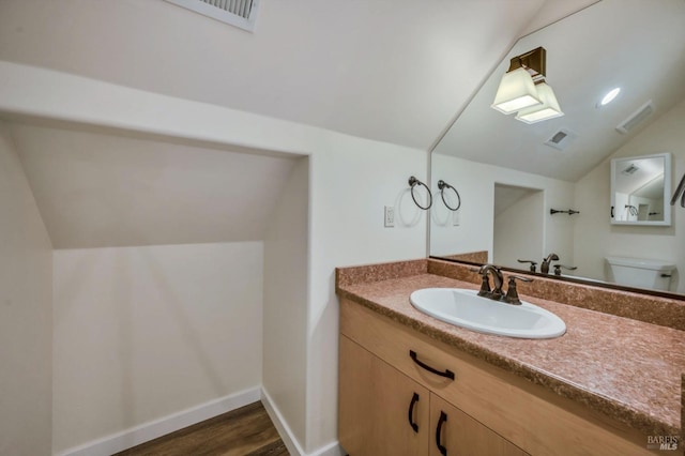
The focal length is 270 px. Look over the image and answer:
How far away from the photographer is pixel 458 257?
159 centimetres

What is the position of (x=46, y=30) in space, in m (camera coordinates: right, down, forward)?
(-0.84, -0.56, 0.76)

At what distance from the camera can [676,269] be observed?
3.01 ft

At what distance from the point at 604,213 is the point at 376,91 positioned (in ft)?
3.55

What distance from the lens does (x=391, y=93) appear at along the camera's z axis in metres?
1.26

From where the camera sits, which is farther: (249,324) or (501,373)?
(249,324)

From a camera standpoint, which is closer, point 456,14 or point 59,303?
point 456,14

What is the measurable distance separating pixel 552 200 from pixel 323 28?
49.1 inches

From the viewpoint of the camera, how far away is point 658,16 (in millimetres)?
950

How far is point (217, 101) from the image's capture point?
3.42 feet

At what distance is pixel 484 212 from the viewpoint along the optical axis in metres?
1.55

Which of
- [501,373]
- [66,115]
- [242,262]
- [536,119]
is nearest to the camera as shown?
[501,373]

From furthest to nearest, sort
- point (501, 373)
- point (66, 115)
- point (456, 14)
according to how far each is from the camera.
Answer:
point (456, 14)
point (66, 115)
point (501, 373)

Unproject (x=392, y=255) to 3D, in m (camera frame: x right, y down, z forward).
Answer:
(0.28, 0.15, 1.53)

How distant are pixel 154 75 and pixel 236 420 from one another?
1844mm

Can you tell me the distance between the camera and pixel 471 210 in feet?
5.28

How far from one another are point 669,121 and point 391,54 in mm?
1008

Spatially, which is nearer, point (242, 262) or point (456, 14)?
point (456, 14)

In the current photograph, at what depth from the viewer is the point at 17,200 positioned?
39.3 inches

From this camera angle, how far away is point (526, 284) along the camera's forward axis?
122 centimetres

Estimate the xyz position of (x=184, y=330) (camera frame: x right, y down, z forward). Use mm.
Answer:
(-937, 607, 1597)

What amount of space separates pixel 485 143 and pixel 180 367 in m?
2.20

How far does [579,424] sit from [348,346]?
34.6 inches
